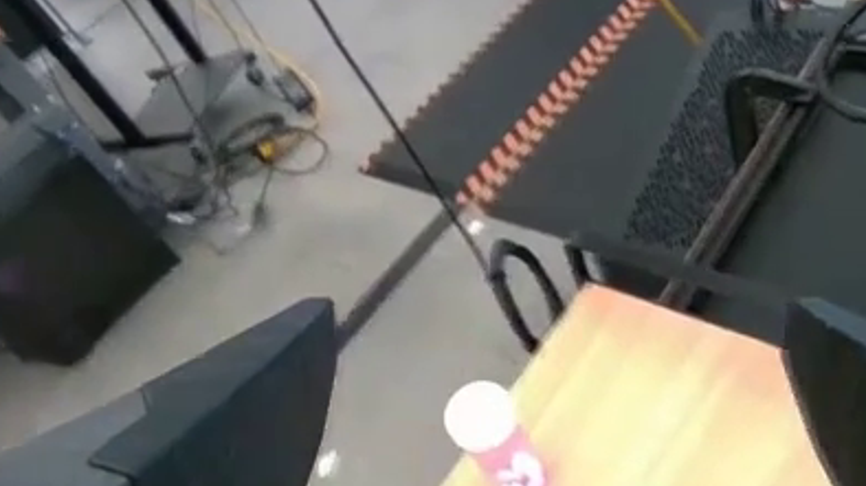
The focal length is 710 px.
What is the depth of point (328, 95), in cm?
278.6
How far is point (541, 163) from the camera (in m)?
2.035
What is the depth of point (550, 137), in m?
2.106
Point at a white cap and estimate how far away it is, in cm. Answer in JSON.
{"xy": [482, 418], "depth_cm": 27.2}
